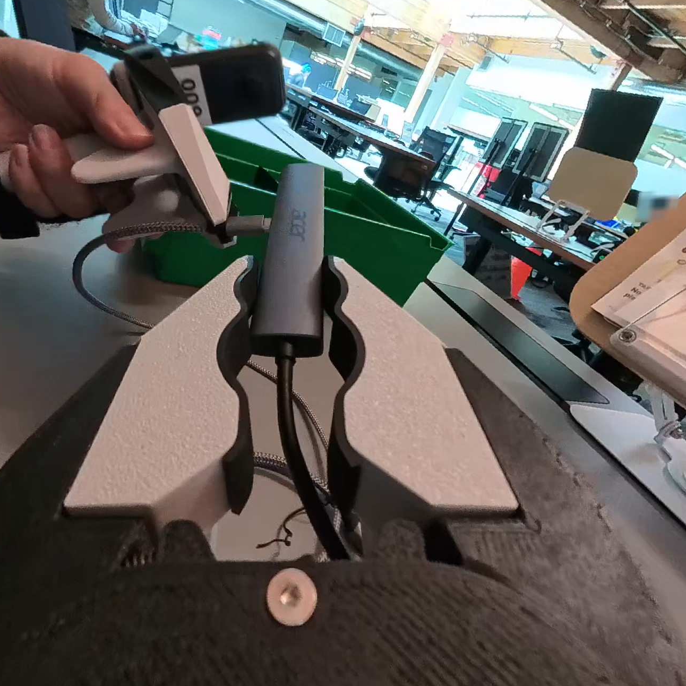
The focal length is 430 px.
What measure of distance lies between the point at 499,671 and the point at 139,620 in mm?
39

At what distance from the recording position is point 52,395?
0.689 ft

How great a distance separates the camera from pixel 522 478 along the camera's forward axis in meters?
0.07

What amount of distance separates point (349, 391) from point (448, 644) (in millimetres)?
42

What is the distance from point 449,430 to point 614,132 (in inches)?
83.83

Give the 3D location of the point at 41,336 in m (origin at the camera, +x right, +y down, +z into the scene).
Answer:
(-0.184, -0.005, 0.238)

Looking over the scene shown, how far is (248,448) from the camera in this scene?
0.08 meters

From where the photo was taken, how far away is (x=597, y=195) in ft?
6.03

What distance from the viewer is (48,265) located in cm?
29.3

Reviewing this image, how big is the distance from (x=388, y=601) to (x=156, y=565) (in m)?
0.03

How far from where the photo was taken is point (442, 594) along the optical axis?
0.181 feet

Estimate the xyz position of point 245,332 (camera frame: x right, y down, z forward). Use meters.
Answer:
(-0.026, -0.003, 0.105)

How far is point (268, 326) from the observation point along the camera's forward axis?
119 millimetres

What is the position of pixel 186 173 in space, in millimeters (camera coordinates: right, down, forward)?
(-66, -71, 164)

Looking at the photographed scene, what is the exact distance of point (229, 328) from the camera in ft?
0.32

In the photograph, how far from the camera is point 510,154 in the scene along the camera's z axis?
2884 mm
